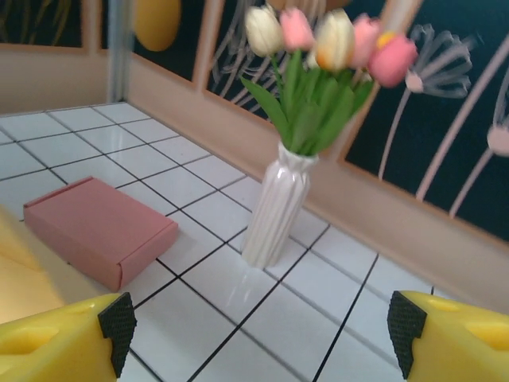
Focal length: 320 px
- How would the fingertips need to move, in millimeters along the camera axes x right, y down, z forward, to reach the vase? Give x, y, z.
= (24, -13, 304)
